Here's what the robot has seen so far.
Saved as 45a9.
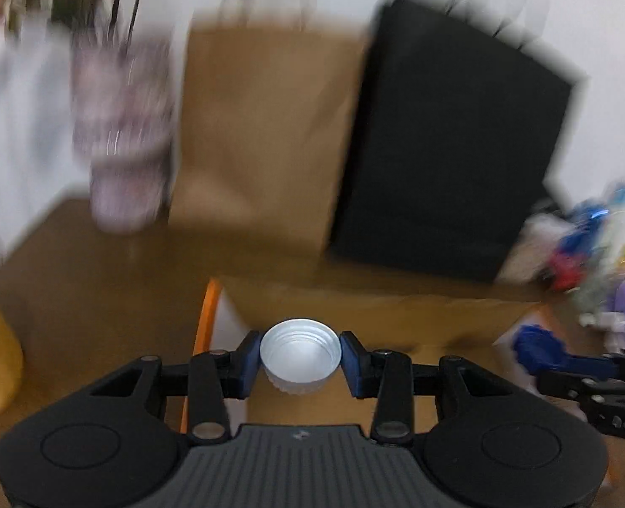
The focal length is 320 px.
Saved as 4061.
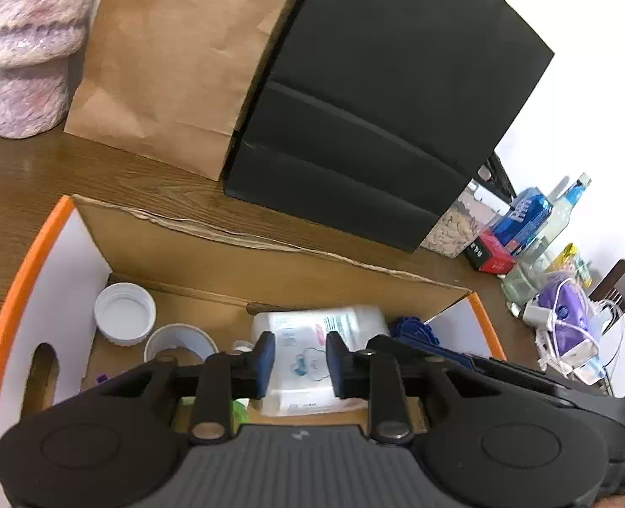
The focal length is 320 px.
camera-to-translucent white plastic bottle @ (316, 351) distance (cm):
18.2
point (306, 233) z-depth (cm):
33.8
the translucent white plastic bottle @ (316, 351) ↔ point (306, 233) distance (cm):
17.6
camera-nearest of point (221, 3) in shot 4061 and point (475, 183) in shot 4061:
point (221, 3) in shot 4061
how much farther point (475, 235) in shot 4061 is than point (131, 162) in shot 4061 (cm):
14.1
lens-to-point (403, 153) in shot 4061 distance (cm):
30.7
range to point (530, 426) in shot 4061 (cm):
5.0
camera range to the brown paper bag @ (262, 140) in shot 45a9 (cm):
33.6
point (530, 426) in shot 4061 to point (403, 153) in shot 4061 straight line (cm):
29.7
